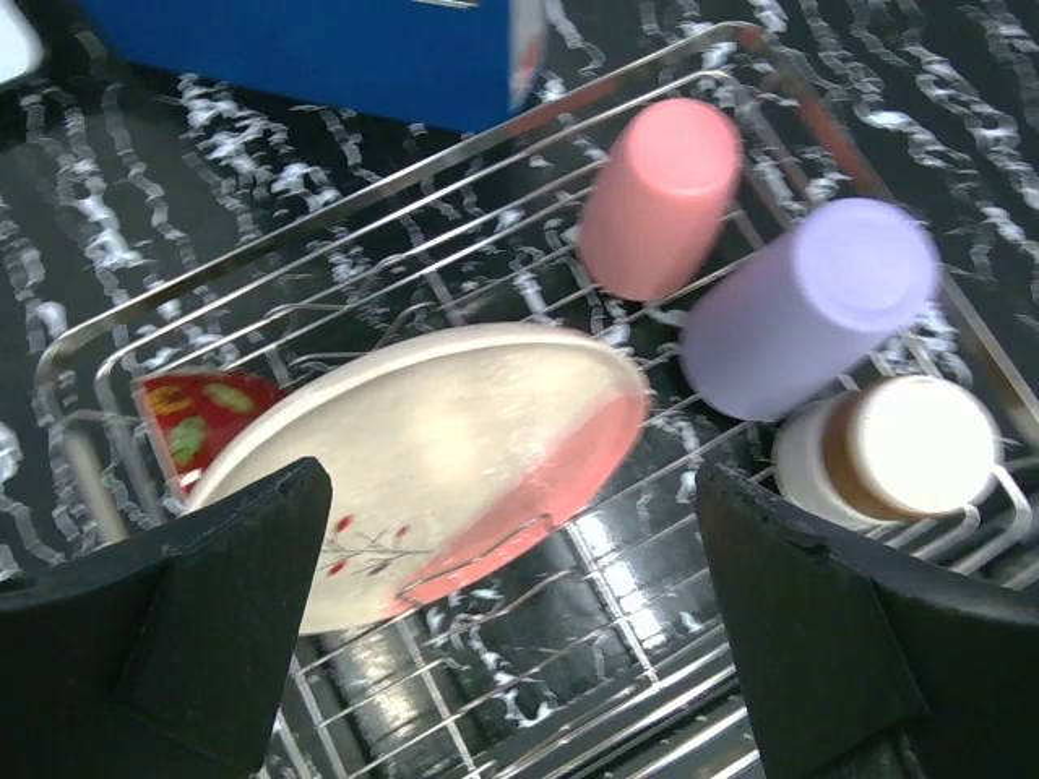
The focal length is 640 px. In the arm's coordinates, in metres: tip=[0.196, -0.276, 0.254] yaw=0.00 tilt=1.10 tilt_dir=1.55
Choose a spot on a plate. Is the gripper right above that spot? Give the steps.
Plate: at (463, 438)
Going straight down, the gripper lands at: (504, 514)
Offset right in the picture ~ -0.018 m
Offset up in the picture ~ 0.026 m
Picture right, in the arm's axes = (cos(yaw), sin(yaw)) = (cos(0.00), sin(0.00)) = (1.000, 0.000)
Picture up, in the arm's axes = (-sin(yaw), cos(yaw)) = (0.000, 1.000)
Move = offset right * picture right + offset up * picture up = -0.018 * (1.000, 0.000) + 0.026 * (0.000, 1.000) = (-0.018, 0.026) m
New position = tip + move = (0.196, -0.276) + (-0.018, 0.026) = (0.178, -0.250) m
Distance to move = sqrt((-0.018)**2 + 0.026**2) = 0.032 m
Lined up (within 0.02 m)? 0.032 >= 0.02, so no
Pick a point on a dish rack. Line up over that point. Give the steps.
Dish rack: at (575, 658)
Going straight down, the gripper lands at: (504, 514)
Offset right in the picture ~ 0.043 m
Offset up in the picture ~ -0.079 m
Picture right, in the arm's axes = (cos(yaw), sin(yaw)) = (cos(0.00), sin(0.00)) = (1.000, 0.000)
Picture up, in the arm's axes = (-sin(yaw), cos(yaw)) = (0.000, 1.000)
Move = offset right * picture right + offset up * picture up = 0.043 * (1.000, 0.000) + (-0.079) * (0.000, 1.000) = (0.043, -0.079) m
New position = tip + move = (0.196, -0.276) + (0.043, -0.079) = (0.239, -0.355) m
Distance to move = sqrt(0.043**2 + (-0.079)**2) = 0.090 m
Lined up before moving (within 0.02 m)? 0.090 >= 0.02, so no
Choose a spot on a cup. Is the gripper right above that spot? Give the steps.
Cup: at (658, 203)
Going straight down, the gripper lands at: (504, 514)
Offset right in the picture ~ 0.069 m
Offset up in the picture ~ 0.141 m
Picture right, in the arm's axes = (cos(yaw), sin(yaw)) = (cos(0.00), sin(0.00)) = (1.000, 0.000)
Picture up, in the arm's axes = (-sin(yaw), cos(yaw)) = (0.000, 1.000)
Move = offset right * picture right + offset up * picture up = 0.069 * (1.000, 0.000) + 0.141 * (0.000, 1.000) = (0.069, 0.141) m
New position = tip + move = (0.196, -0.276) + (0.069, 0.141) = (0.265, -0.135) m
Distance to move = sqrt(0.069**2 + 0.141**2) = 0.157 m
Lined up (within 0.02 m)? 0.157 >= 0.02, so no
